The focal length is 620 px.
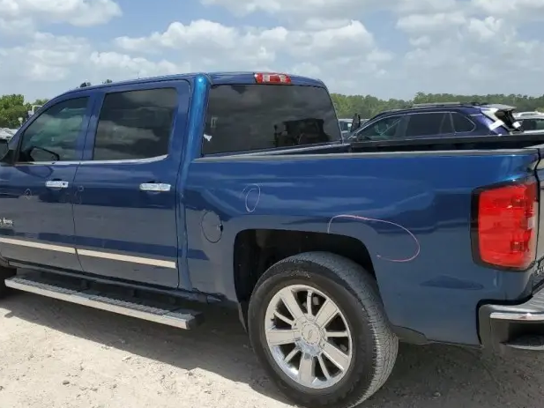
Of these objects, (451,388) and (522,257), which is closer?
(522,257)

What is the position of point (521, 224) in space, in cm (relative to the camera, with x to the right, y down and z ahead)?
(114, 9, 285)

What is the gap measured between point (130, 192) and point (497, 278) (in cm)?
254

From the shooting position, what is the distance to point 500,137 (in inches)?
179

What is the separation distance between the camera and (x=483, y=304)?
9.76 feet

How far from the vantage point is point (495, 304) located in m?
2.96

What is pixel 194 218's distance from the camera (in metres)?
4.01

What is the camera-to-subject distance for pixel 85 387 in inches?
161

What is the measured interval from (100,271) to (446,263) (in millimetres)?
2798

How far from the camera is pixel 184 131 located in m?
4.21

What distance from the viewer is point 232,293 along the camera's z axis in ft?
13.1

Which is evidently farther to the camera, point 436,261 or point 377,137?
point 377,137

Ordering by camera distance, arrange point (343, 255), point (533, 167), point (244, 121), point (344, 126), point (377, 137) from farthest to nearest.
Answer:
point (344, 126)
point (377, 137)
point (244, 121)
point (343, 255)
point (533, 167)

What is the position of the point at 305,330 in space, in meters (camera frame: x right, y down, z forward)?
(0.20, 0.74, 3.62)

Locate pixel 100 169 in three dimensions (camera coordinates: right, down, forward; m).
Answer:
(-1.29, -0.26, 4.62)

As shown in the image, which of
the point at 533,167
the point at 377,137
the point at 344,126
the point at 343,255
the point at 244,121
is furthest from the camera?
the point at 344,126

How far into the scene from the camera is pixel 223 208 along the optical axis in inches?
152

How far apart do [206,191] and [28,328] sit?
2473mm

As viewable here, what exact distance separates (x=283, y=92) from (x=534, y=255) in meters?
2.52

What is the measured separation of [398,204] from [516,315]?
0.75 metres

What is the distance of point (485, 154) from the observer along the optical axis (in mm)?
2898

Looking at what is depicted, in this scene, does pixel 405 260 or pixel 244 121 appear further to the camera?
pixel 244 121

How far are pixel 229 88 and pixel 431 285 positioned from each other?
2143mm
